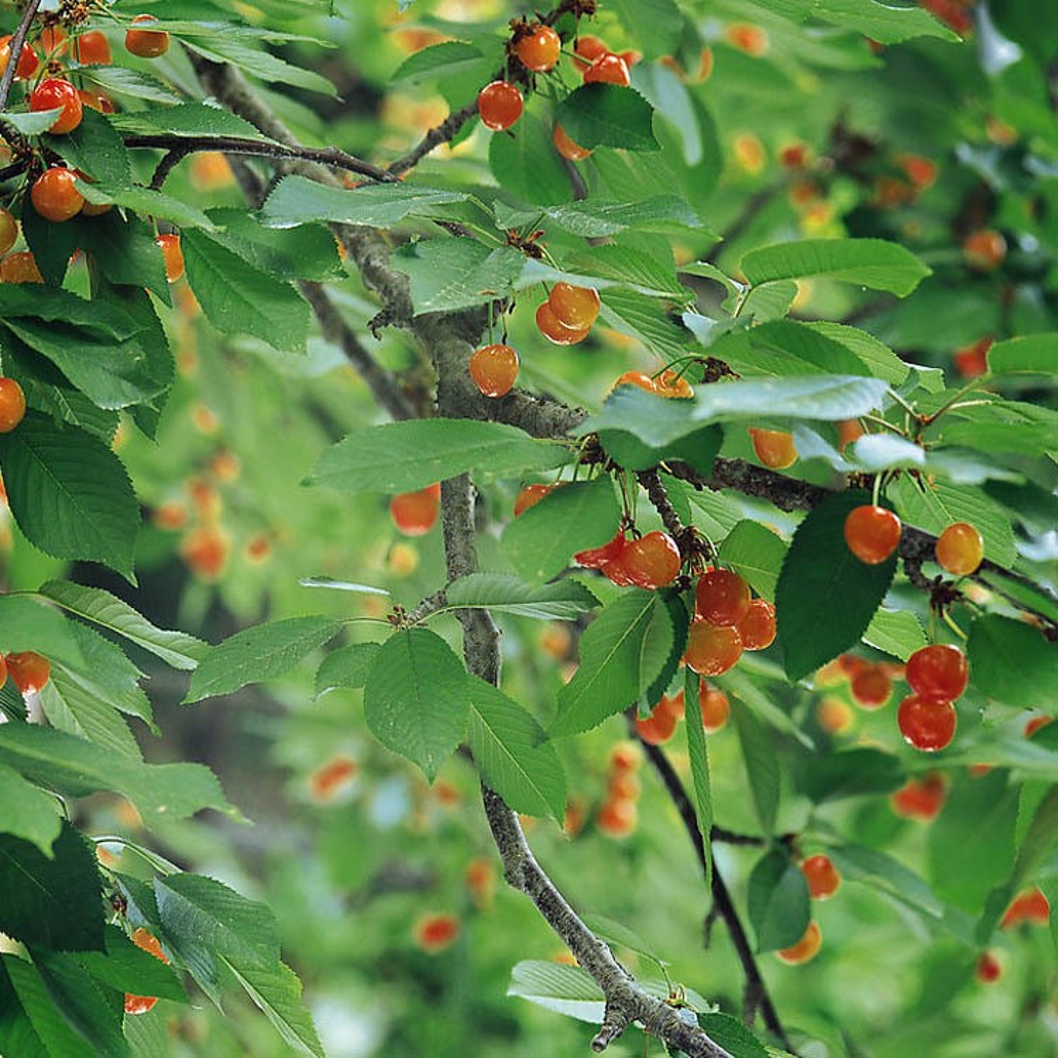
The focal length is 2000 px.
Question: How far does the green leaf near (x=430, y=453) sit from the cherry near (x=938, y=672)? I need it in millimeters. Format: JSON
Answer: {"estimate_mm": 183}

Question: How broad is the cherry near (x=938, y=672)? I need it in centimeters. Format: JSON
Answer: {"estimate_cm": 2.0}

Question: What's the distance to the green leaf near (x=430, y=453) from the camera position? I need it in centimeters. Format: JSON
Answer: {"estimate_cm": 64.0}

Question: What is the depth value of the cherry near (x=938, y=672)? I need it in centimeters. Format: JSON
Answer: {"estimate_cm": 66.2}

